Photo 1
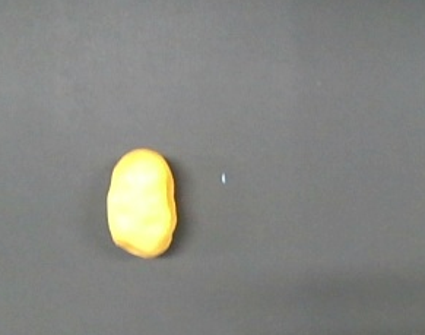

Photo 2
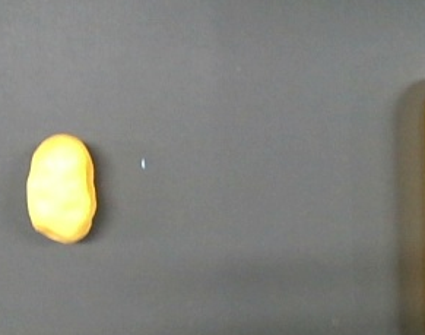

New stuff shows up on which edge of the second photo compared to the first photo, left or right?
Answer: right
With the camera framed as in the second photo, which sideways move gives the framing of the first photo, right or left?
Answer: left
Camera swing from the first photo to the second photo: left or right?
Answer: right
